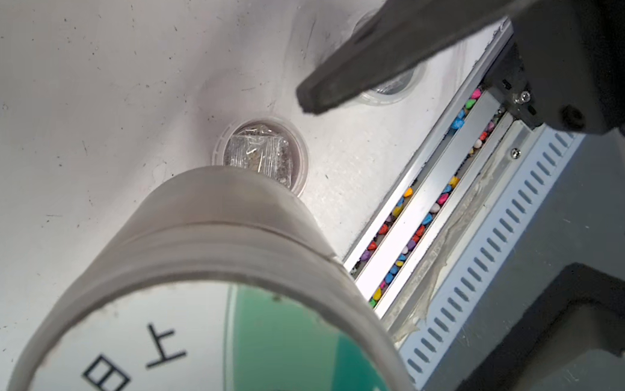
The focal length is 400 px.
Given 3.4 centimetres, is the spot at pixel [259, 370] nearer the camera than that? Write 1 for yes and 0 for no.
0
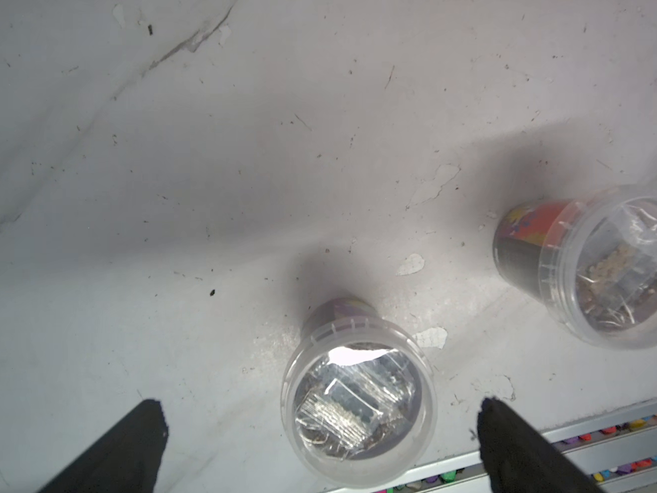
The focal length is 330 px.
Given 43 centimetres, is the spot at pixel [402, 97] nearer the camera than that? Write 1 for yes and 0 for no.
1
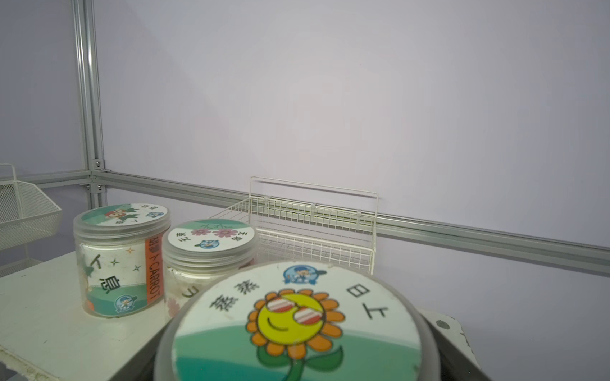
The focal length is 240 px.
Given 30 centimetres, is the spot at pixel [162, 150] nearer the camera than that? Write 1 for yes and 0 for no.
0
